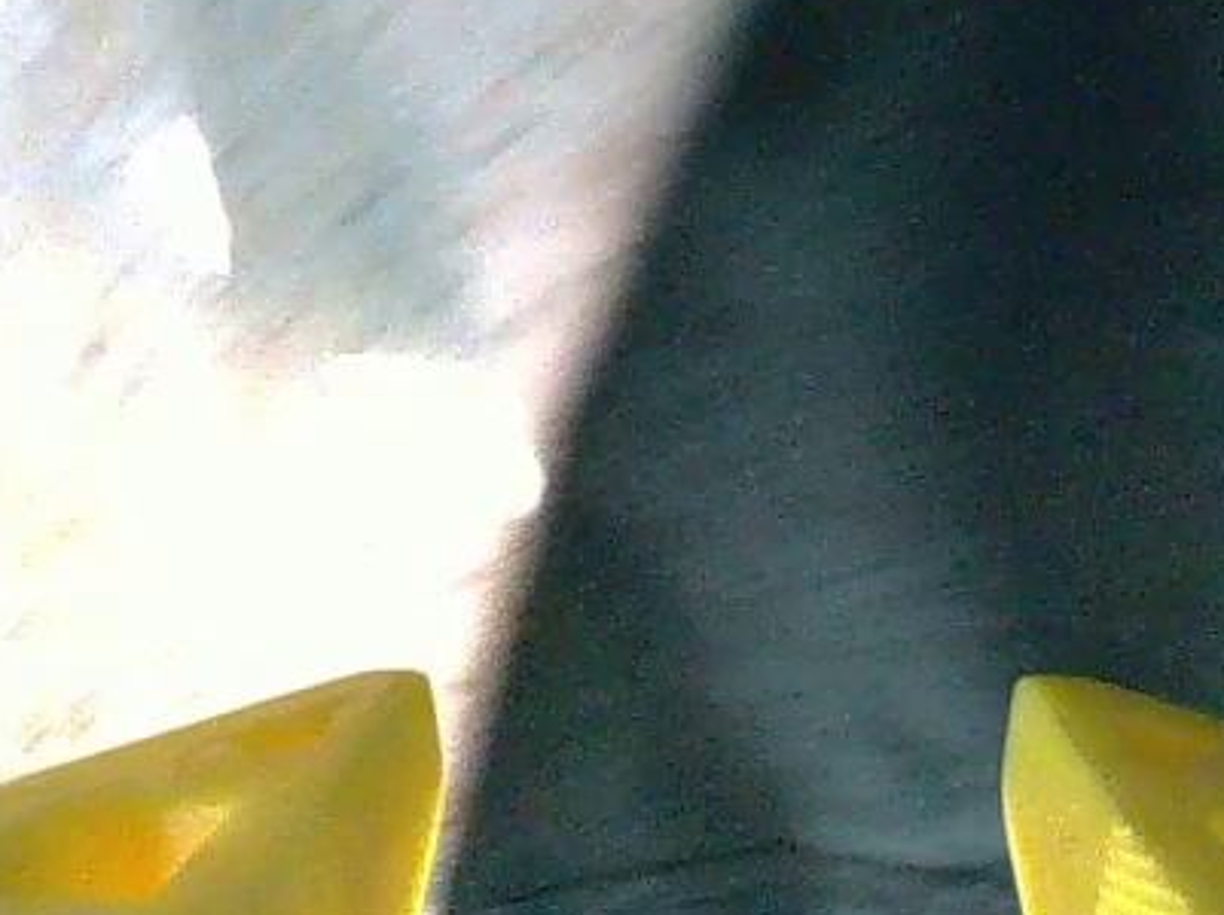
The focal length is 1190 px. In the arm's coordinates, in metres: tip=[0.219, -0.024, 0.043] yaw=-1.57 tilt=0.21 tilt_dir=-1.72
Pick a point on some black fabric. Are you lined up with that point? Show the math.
Black fabric: pixel (1155, 300)
Where the gripper would land: (654, 469)
Offset right in the picture: about 0.052 m
Offset up in the picture: about 0.015 m
Picture right, in the arm's axes = (cos(yaw), sin(yaw)) = (cos(-1.57), sin(-1.57)) = (0.001, -1.000)
Picture up, in the arm's axes = (-sin(yaw), cos(yaw)) = (1.000, 0.001)
Move = offset right * picture right + offset up * picture up = 0.052 * (0.001, -1.000) + 0.015 * (1.000, 0.001) = (0.015, -0.052) m
Goal = tip + move = (0.219, -0.024) + (0.015, -0.052) = (0.234, -0.076) m
Length of the move = sqrt(0.015^2 + (-0.052)^2) = 0.054 m
Lined up (within 0.02 m)? 0.054 >= 0.02, so no
